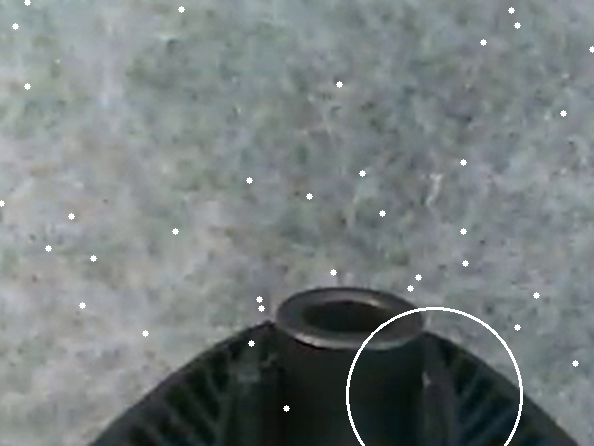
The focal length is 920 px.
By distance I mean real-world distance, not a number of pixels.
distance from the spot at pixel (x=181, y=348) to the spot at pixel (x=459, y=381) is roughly 46 millimeters
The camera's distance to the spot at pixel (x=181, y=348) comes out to 142 millimeters.
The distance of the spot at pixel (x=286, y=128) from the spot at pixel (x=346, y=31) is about 17 millimeters.
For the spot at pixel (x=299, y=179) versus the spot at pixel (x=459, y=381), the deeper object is the spot at pixel (x=299, y=179).
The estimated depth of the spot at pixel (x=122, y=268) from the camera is 141 millimeters.
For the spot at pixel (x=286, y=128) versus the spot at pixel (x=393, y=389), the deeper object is the spot at pixel (x=286, y=128).
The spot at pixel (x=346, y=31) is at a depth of 137 millimeters.
